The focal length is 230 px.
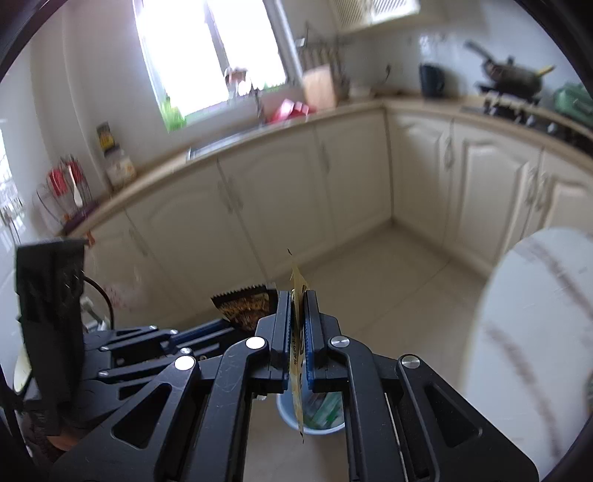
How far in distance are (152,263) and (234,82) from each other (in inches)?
36.86

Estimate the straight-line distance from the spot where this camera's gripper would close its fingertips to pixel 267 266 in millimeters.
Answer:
951

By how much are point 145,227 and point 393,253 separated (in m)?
1.167

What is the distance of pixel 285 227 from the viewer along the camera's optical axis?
3.295 feet

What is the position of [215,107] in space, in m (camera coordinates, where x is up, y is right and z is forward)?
(0.789, -0.471, 1.152)

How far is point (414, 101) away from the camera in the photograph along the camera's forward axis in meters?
0.879

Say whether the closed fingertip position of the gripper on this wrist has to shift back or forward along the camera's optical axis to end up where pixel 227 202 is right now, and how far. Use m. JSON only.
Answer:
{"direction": "forward", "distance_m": 0.708}

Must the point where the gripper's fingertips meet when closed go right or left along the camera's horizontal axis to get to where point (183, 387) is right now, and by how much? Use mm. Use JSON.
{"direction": "left", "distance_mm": 34}

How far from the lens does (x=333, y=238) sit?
1156 mm

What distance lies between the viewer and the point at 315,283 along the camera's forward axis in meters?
1.127

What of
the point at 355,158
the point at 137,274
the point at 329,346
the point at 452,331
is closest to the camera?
the point at 329,346

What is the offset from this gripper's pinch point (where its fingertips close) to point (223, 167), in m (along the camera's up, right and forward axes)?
(0.293, -0.254, 0.639)

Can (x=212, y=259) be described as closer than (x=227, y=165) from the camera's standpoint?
No

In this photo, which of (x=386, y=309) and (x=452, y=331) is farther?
(x=386, y=309)

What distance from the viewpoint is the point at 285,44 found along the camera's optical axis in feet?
3.562

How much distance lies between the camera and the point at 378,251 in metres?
1.180

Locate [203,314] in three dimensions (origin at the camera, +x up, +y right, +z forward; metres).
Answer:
(-0.376, -0.452, 1.039)

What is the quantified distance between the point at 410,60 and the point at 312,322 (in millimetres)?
1667

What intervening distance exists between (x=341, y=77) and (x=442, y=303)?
1464mm

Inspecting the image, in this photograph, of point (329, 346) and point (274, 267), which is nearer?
point (329, 346)

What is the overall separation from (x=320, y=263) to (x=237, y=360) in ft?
3.772

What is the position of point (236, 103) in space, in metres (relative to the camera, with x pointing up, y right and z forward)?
(0.748, -0.317, 1.076)

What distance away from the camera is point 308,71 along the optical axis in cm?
116.1

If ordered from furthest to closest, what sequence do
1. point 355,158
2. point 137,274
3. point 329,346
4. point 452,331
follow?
point 355,158 → point 137,274 → point 452,331 → point 329,346

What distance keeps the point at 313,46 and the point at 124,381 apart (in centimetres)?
166.3

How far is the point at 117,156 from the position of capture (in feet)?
2.779

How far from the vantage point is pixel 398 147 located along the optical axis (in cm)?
96.4
